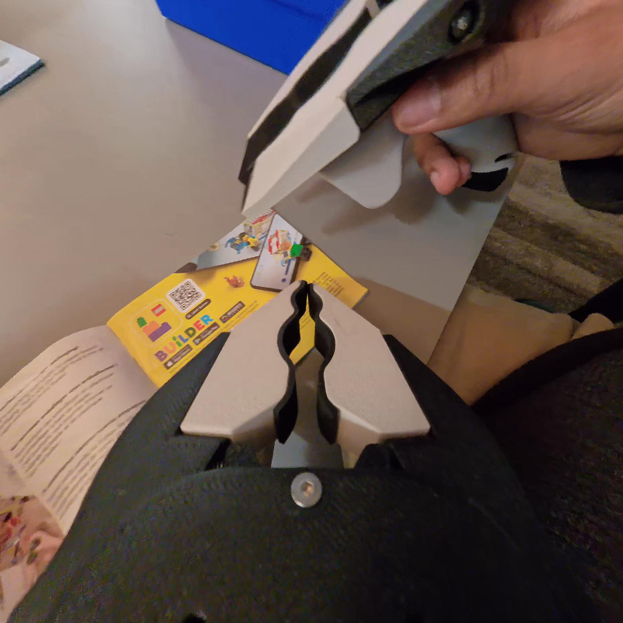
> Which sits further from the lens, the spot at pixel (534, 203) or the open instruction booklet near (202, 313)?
the spot at pixel (534, 203)
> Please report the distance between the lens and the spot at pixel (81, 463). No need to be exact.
12cm
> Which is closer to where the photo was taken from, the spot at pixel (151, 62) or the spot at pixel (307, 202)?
the spot at pixel (307, 202)
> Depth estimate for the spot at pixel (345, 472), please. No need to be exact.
5cm
